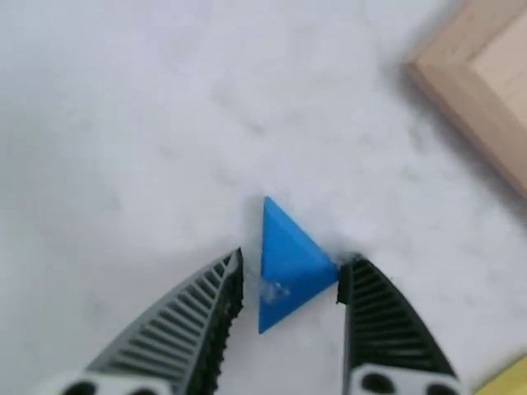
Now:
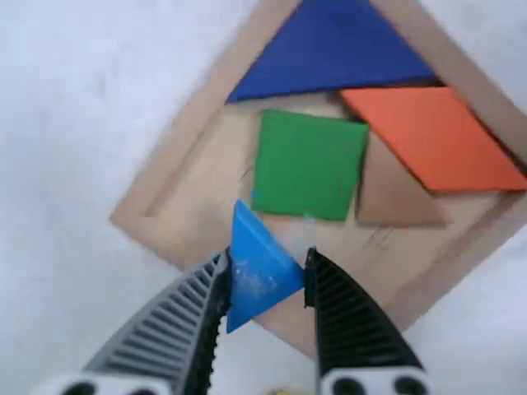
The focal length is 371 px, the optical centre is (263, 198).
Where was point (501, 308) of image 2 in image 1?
out of view
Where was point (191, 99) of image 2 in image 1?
out of view
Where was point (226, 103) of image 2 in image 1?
out of view
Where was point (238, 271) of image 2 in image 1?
moved
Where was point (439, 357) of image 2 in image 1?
out of view
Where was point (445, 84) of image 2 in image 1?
out of view
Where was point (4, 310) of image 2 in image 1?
[173, 216]
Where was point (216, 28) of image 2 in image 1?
out of view
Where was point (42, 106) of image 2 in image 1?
out of view
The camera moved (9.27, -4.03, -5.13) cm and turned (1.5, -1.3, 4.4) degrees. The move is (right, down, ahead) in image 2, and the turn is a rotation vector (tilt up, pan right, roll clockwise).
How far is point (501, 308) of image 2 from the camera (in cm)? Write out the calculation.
In image 1: out of view, so can't triangulate
Estimated depth ≈ 15.8 cm
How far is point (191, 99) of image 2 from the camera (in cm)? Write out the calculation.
In image 1: out of view, so can't triangulate
Estimated depth ≈ 13.3 cm
